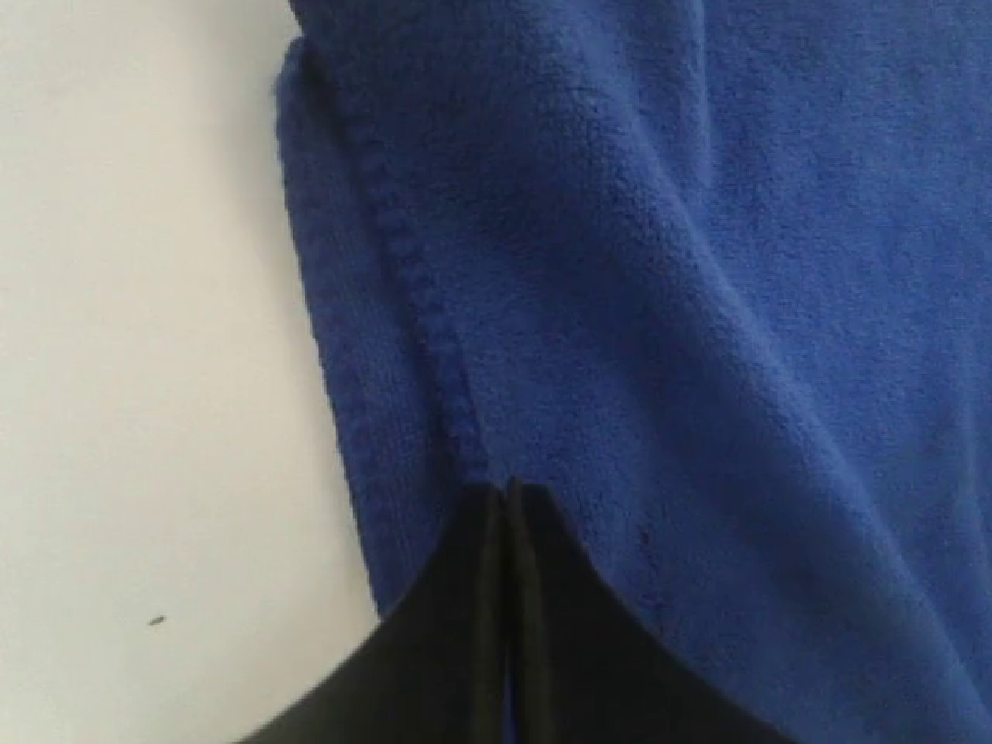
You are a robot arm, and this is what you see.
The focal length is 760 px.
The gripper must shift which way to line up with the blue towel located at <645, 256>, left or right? right
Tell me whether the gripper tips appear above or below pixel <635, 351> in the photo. below
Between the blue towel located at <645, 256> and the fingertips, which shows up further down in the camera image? the fingertips
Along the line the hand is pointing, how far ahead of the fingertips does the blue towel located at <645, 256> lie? 1.8 centimetres
